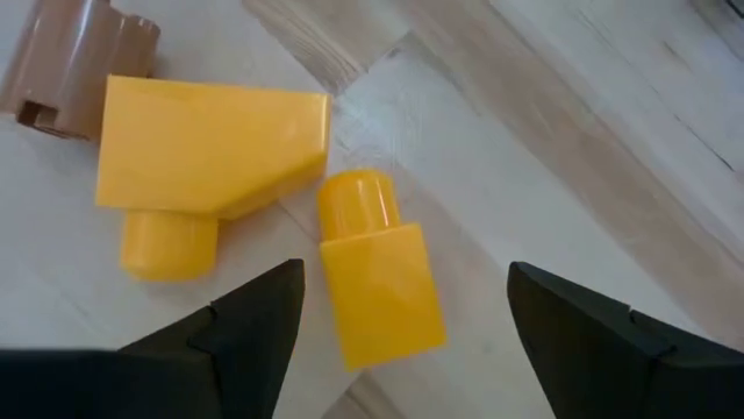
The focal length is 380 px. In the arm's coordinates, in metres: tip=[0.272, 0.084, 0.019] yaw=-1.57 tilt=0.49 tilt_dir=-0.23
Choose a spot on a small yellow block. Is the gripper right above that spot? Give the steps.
Small yellow block: pixel (378, 270)
Where the gripper would land: (406, 274)
Offset right in the picture ~ -0.008 m
Offset up in the picture ~ 0.001 m
Picture right, in the arm's axes = (cos(yaw), sin(yaw)) = (cos(-1.57), sin(-1.57)) = (0.001, -1.000)
Picture up, in the arm's axes = (-sin(yaw), cos(yaw)) = (1.000, 0.001)
Move = offset right * picture right + offset up * picture up = -0.008 * (0.001, -1.000) + 0.001 * (1.000, 0.001) = (0.001, 0.008) m
Goal = tip + move = (0.272, 0.084) + (0.001, 0.008) = (0.273, 0.092) m
Length of the move = sqrt(0.001**2 + 0.008**2) = 0.008 m
Lined up (within 0.02 m)? 0.008 < 0.02, so yes
